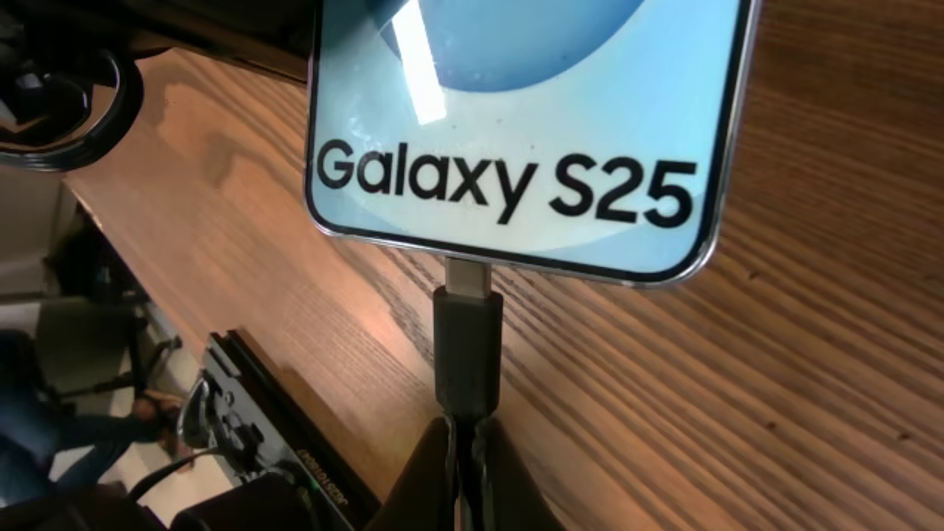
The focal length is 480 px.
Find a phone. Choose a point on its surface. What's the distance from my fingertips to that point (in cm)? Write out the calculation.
Where the fingertips would meet: pixel (466, 439), depth ≈ 9.5 cm
Phone: pixel (522, 120), depth ≈ 7.1 cm
Forward = object depth − fingertip depth = 7.1 − 9.5 = -2.4 cm
Right of the fingertips ≈ 0.8 cm
Down from the fingertips ≈ -5.6 cm
Straight-line distance = √(forward² + right² + down²) = √((-2.4)² + 0.8² + (-5.6)²) = 6.1 cm
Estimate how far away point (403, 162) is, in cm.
8.0
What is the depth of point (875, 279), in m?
0.148
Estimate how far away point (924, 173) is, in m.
0.141
